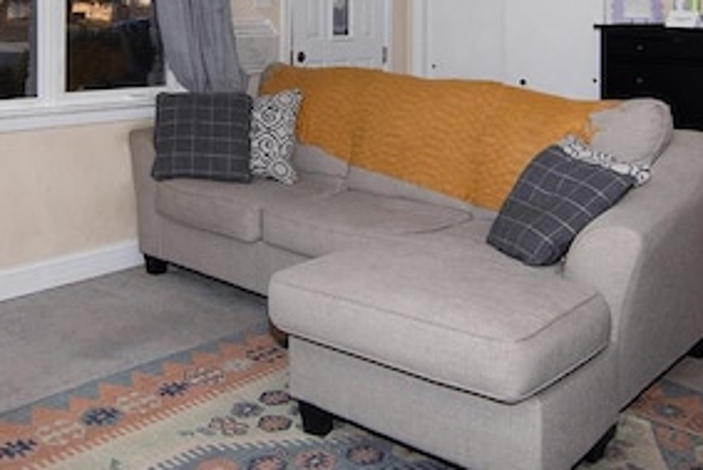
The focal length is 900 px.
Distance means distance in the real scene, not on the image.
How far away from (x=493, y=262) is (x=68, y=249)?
229 cm

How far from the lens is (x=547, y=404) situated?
2.35 meters

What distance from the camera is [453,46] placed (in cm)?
596

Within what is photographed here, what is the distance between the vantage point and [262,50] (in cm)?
494

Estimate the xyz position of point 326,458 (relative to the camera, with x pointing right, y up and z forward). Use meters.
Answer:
(-0.08, -0.64, 2.70)

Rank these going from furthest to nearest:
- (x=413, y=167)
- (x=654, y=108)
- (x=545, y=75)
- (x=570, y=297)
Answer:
(x=545, y=75), (x=413, y=167), (x=654, y=108), (x=570, y=297)

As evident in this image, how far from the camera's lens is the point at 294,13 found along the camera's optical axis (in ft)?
17.0

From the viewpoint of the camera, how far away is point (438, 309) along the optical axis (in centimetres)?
239

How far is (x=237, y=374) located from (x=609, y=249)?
1375 mm

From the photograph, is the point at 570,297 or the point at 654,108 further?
the point at 654,108

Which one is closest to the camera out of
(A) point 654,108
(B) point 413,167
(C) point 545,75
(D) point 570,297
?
(D) point 570,297

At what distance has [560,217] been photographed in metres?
2.81

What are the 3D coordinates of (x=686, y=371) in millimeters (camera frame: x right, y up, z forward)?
(1207, -480, 3429)

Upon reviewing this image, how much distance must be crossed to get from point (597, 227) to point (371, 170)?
148 centimetres

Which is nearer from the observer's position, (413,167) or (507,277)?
(507,277)

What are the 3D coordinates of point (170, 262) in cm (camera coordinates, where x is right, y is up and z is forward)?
(-88, -13, 432)

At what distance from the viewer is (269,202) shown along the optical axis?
3.79 meters

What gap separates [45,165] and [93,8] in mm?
812

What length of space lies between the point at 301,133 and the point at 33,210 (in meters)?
1.30

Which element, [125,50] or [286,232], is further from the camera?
[125,50]

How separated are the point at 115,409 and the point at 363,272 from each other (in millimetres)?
971

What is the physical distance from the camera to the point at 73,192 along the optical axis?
420cm

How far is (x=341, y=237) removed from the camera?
136 inches
